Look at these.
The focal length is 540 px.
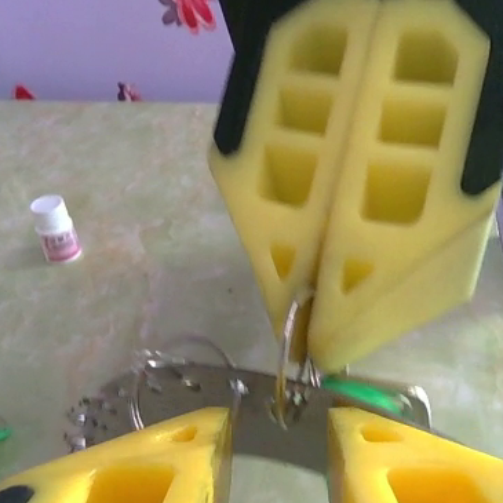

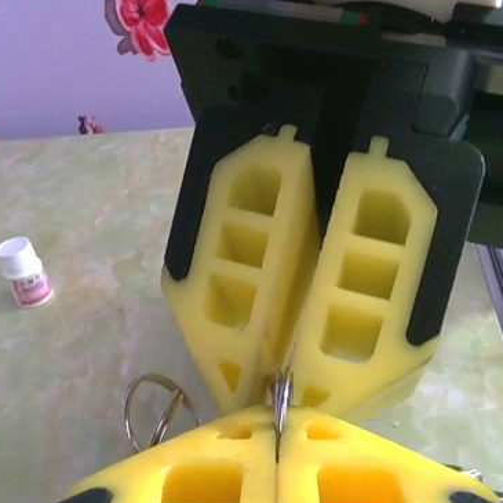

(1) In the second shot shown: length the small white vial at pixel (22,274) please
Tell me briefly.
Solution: About 57 mm.
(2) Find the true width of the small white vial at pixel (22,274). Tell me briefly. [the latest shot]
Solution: Around 28 mm, I'd say.
